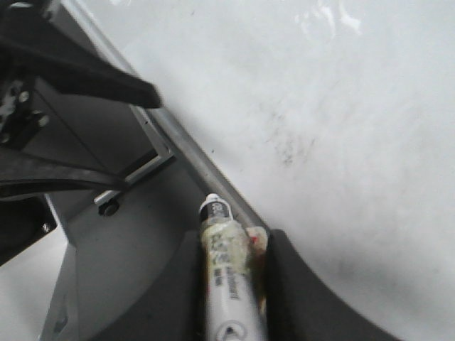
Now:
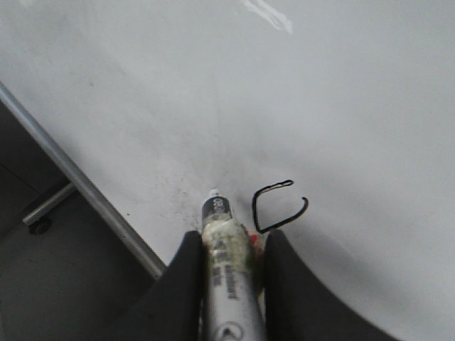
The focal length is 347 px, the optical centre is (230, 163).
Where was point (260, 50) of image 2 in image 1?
out of view
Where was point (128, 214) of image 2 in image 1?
[213, 151]
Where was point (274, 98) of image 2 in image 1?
out of view
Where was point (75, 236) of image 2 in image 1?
[137, 217]
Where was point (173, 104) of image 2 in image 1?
[280, 19]
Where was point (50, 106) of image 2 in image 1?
[144, 48]
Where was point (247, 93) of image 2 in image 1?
out of view
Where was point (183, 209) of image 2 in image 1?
[276, 139]
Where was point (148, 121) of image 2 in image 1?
[248, 44]
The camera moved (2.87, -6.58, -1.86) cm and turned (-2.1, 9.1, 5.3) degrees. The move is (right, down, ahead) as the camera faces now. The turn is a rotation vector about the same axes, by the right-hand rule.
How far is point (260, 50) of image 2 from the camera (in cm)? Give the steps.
In image 1: out of view, so can't triangulate
Depth: about 20.9 cm
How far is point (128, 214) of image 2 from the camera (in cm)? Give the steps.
In image 1: (213, 151)
Lens distortion: small
Without the rotation = (213, 151) rotated by (2.1, -9.1, -5.3) degrees = (155, 142)
Disparity in y = 142 - 214 = -72 px
Pixels from centre = 142 - 163 = -21 px
Depth = (focal length * move down - pixels from centre * move ahead) / disparity = (347 * (-6.58) - (-21) * (-1.86)) / (-72) = (-2283.26 - 39.06) / (-72) = -2322.32 / (-72) = 32.3 cm
